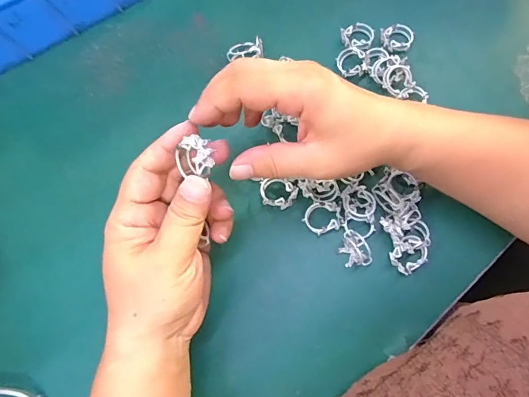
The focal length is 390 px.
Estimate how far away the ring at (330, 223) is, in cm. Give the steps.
Opposite edges: (302, 218), (342, 218)
Actual span ≈ 3.2 cm
Span in pixels = 342 − 302 = 40 px
Distance = focal length × actual span / span in pixels = 390 × 3.2 / 40 = 31.2 cm
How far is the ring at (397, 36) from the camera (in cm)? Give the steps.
Opposite edges: (380, 37), (414, 37)
Actual span ≈ 3.2 cm
Span in pixels = 414 − 380 = 34 px
Distance = focal length × actual span / span in pixels = 390 × 3.2 / 34 = 36.7 cm
